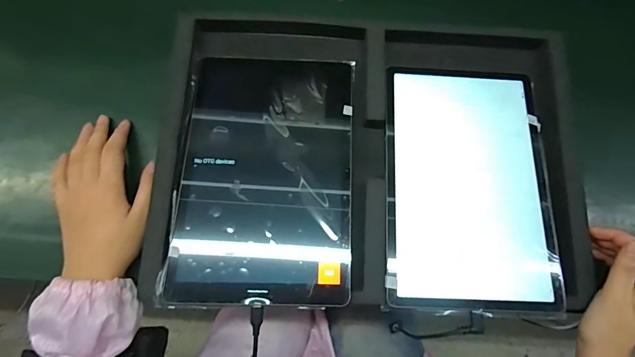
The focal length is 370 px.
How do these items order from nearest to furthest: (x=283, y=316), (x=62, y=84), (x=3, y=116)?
(x=283, y=316)
(x=3, y=116)
(x=62, y=84)

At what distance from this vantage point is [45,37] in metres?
0.855

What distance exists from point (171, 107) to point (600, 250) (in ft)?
1.541

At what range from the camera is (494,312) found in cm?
34.3

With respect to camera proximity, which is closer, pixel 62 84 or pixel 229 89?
pixel 229 89

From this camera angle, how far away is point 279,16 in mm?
433

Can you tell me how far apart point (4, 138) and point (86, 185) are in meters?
0.677

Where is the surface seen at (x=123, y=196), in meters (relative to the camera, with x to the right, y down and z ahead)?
(-0.189, 0.017, 0.383)

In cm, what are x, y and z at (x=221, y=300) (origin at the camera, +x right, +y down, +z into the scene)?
(-8.4, 10.8, 34.8)

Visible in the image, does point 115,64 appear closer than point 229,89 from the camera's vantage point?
No

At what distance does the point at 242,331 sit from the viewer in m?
0.534

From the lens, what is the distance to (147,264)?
0.360 metres

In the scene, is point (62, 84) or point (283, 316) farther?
point (62, 84)

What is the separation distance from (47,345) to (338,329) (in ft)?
1.116

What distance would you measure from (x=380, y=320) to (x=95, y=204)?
0.388 meters

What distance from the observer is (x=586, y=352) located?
1.100 ft

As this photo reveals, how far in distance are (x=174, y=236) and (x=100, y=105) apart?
0.867 meters

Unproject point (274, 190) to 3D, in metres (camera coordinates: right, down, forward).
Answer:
(-0.041, 0.011, 0.372)

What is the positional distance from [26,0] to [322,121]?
0.766 meters

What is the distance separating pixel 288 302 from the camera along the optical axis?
0.346m

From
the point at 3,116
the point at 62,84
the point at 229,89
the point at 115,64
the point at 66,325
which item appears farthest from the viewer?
the point at 115,64

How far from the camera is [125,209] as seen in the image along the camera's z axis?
0.381 meters

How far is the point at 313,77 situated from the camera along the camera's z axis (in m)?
0.414
